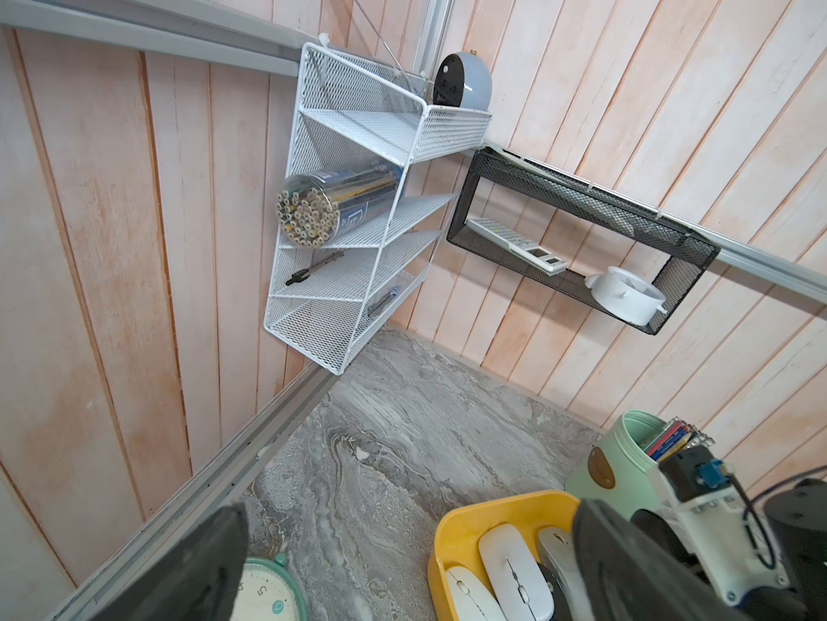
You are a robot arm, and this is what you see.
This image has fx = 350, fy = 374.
Suppose the clock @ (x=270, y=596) leans over sideways onto the white mouse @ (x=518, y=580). Which side of the clock should be propped, right or left, camera's view?
Answer: right
With a barrier placed midway between the white mouse and the clock, which side of it in the image, left or right, would the arm reach to grab the white mouse?
Answer: right
